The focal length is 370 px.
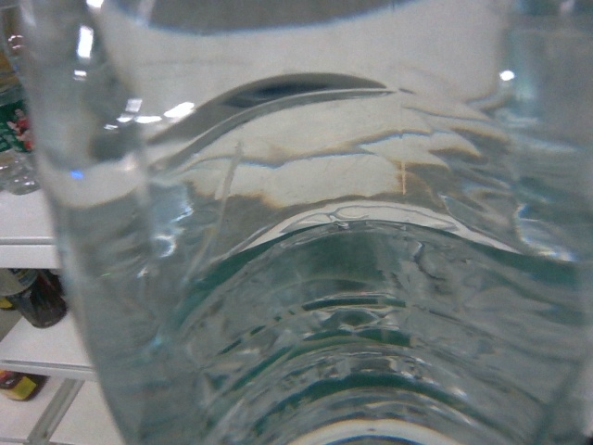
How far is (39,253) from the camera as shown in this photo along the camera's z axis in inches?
15.50

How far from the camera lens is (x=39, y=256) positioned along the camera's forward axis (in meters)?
0.39

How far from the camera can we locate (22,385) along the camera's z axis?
84.3 cm

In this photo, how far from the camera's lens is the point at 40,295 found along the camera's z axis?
65.7 cm

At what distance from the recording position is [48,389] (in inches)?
35.50

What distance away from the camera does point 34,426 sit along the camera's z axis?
32.42 inches
